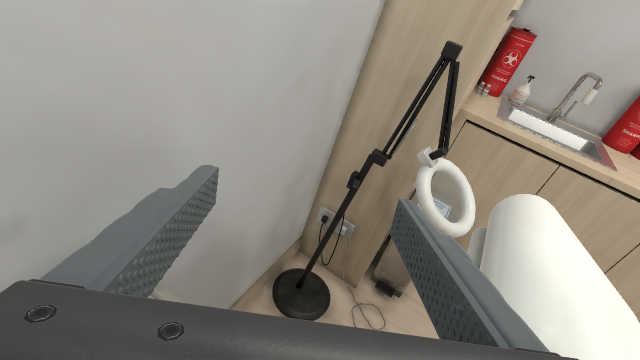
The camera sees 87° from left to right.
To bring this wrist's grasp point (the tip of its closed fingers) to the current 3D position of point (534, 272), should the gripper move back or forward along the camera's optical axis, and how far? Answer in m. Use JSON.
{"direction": "forward", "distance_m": 0.108}

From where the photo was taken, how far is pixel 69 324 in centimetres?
6.3

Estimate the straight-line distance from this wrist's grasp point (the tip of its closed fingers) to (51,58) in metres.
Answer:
0.33

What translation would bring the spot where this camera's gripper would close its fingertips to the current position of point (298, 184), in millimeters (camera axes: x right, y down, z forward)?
(-69, 3, 1007)

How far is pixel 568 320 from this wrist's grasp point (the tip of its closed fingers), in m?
0.24

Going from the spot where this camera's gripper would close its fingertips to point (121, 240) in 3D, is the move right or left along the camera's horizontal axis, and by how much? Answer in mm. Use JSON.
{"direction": "left", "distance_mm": 56}

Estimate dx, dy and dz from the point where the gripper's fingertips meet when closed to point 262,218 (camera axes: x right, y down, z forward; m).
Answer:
(-0.174, 0.109, 0.869)

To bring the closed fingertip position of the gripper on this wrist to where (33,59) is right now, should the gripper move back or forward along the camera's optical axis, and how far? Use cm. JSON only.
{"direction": "forward", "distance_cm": 12.3}

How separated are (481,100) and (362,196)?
2.580 ft

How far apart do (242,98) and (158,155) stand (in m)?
0.20

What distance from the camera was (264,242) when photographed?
3.979ft

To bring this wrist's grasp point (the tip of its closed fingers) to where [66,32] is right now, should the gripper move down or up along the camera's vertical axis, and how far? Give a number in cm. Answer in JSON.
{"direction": "up", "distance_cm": 16.2}

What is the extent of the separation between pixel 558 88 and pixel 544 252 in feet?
5.82

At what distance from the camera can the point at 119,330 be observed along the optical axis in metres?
0.06

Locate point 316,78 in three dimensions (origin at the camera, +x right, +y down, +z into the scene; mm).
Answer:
(-9, -269, 902)

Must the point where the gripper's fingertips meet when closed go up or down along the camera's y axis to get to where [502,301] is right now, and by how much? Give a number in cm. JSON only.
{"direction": "down", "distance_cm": 3.0}

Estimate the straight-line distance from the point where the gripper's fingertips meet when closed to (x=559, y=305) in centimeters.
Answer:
24.1

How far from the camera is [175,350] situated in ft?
0.20

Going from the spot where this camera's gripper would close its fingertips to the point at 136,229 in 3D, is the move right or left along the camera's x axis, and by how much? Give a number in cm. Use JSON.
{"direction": "left", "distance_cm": 5.5}

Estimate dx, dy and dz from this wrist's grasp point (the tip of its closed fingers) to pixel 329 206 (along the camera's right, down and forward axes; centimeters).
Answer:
(4.9, 10.2, 126.6)
